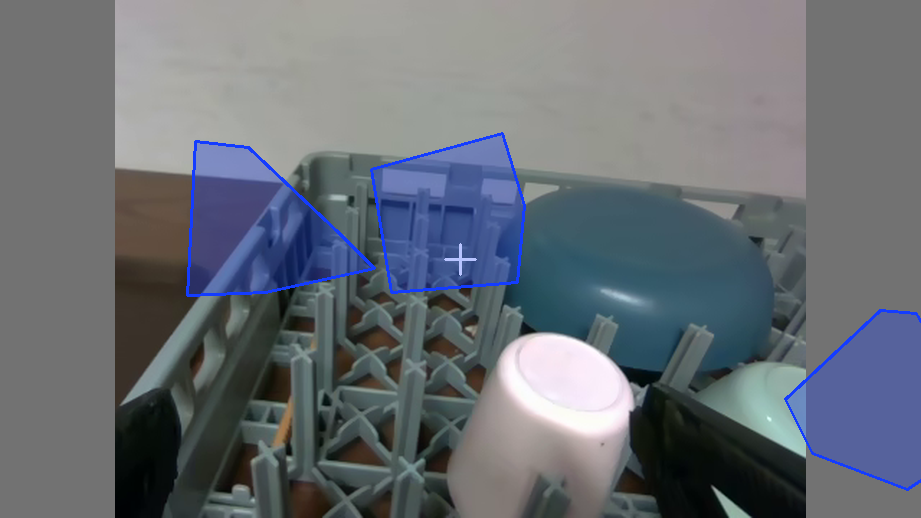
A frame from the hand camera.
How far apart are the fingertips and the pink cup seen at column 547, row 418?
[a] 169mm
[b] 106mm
b
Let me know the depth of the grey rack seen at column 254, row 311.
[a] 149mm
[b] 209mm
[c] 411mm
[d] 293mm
d
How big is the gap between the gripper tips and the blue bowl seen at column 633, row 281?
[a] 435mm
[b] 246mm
b
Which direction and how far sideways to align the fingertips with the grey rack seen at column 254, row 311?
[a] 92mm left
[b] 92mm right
a
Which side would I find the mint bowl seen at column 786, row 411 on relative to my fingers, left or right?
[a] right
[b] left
a
